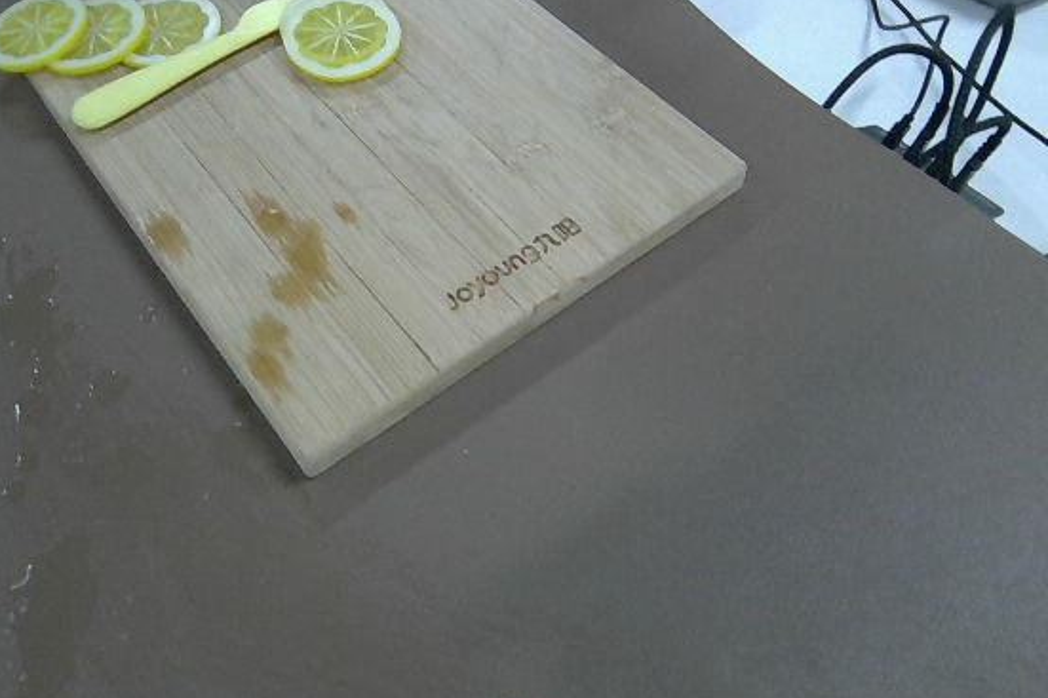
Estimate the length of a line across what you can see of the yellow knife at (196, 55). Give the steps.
Real size ≈ 12.0 cm
Endpoints: (75, 120), (284, 10)
Size in the image = sqrt((284 - 75)^2 + (120 - 10)^2) = 236 px
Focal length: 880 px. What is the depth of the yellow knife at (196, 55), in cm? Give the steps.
Depth = focal length * real size / size in the image = 880 * 12.0 / 236 = 44.7 cm
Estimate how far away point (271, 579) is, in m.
0.322
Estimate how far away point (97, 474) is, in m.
0.348
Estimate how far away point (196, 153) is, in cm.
41.8
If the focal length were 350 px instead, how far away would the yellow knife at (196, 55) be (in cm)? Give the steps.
Depth = focal length * real size / size in the image = 350 * 12.0 / 236 = 17.8 cm
